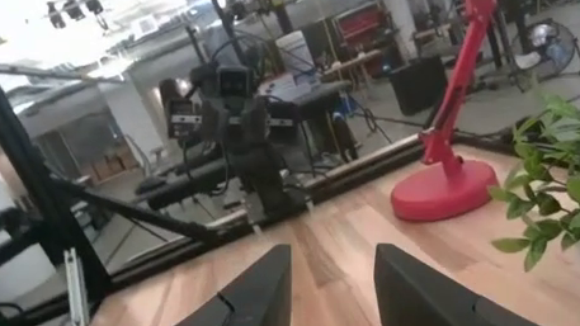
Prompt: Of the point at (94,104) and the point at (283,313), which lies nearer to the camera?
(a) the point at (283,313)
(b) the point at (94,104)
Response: (a)

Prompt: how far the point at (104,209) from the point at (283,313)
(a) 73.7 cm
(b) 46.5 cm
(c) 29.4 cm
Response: (a)

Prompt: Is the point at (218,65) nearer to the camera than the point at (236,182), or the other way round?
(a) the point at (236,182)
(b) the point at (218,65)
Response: (b)

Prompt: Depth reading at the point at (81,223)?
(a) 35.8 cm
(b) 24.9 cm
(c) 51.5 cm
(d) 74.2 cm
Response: (d)

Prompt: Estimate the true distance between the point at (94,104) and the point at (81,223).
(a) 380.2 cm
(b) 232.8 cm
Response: (a)

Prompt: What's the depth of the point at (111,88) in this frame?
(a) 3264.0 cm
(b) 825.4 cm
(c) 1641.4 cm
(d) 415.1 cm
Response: (d)

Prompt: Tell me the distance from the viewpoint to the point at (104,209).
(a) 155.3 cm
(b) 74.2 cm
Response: (b)

